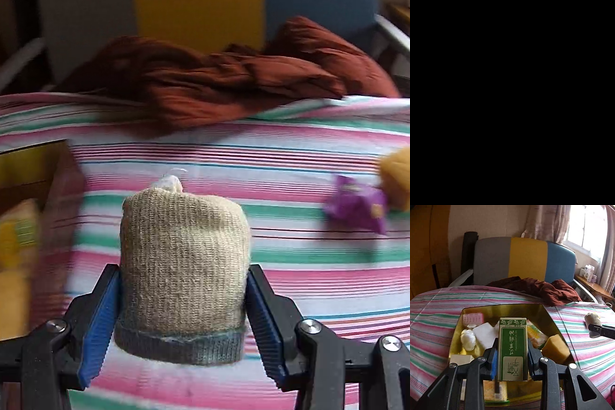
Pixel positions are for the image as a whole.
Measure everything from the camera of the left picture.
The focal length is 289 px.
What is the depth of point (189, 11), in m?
0.785
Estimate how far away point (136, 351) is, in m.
0.102
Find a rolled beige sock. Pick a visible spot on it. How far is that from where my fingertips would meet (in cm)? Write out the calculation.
Where the fingertips would meet: at (186, 272), depth ≈ 12.9 cm
Rolled beige sock: at (183, 264), depth ≈ 10.3 cm
Ahead = object depth - fingertip depth = 10.3 - 12.9 = -2.6 cm
Right of the fingertips ≈ -0.1 cm
Down from the fingertips ≈ -1.1 cm
Distance = √(ahead² + right² + down²) = √((-2.6)² + (-0.1)² + (-1.1)²) = 2.8 cm
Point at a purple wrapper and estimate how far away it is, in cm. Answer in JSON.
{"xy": [356, 210], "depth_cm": 22.5}
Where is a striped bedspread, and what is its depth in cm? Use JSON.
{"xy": [375, 288], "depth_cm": 19.2}
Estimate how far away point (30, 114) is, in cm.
42.9
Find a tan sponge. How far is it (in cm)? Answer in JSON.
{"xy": [408, 178], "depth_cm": 22.5}
